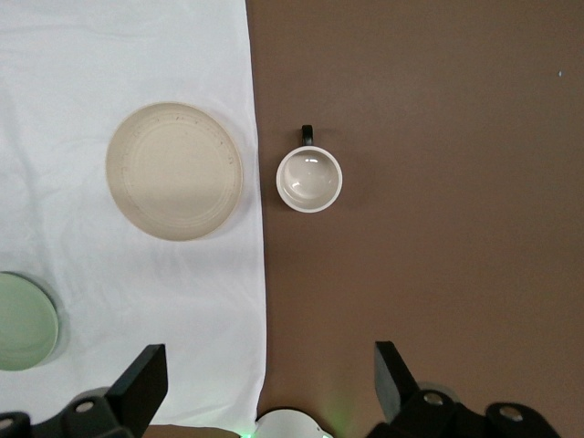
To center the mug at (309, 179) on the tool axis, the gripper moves 0.040m right and 0.078m up.
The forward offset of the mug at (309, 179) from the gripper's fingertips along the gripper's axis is 0.431m.
